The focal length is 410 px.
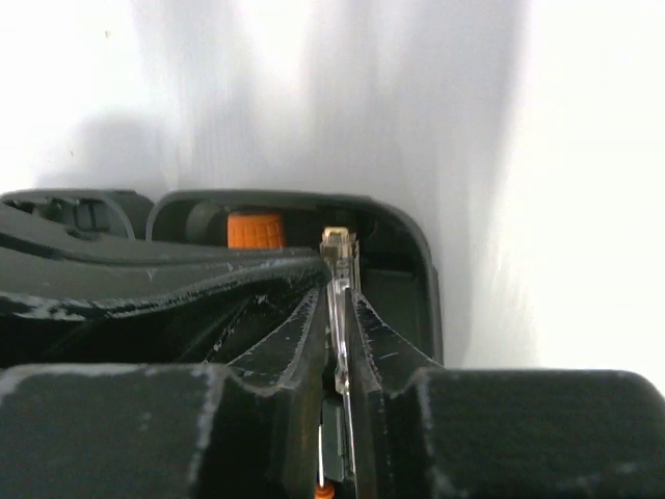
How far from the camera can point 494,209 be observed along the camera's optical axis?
151 millimetres

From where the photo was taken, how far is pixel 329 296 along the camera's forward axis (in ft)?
0.510

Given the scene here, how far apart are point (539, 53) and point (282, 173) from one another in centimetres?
11.5

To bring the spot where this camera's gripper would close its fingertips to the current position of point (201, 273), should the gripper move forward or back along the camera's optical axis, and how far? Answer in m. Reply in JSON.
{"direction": "back", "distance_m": 0.029}

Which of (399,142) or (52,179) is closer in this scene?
(399,142)

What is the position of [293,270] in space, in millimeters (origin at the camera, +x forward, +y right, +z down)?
(139, -15, 6)

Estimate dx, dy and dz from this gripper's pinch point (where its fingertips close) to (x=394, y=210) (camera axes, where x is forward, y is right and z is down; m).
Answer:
(0.015, 0.024, -0.034)

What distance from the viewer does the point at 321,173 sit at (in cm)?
18.3

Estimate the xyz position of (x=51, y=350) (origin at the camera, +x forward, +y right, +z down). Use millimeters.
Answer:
(88, -63, 22)

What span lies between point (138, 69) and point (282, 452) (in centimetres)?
23.6

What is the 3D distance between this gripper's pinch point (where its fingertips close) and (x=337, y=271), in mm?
11

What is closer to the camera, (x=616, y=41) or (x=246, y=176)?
(x=616, y=41)

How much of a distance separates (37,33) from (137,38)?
0.097 m

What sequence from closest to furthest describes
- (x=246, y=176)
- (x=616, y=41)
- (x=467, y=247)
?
(x=616, y=41) → (x=467, y=247) → (x=246, y=176)

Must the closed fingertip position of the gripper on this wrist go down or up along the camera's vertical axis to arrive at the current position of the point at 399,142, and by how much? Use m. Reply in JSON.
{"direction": "up", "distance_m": 0.061}

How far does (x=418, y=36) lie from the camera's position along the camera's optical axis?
15.1 cm

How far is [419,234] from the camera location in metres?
0.162

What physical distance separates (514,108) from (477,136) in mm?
15

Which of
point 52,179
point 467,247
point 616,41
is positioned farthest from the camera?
point 52,179

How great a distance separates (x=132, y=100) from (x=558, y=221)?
229mm

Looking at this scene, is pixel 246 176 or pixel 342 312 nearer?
pixel 342 312

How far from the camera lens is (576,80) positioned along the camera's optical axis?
0.130 meters

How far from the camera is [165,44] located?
0.691 ft

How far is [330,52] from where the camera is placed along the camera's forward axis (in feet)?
0.553

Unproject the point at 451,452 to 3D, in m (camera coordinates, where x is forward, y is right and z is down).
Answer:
(0.031, 0.009, 0.015)

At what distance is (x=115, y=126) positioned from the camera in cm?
24.4
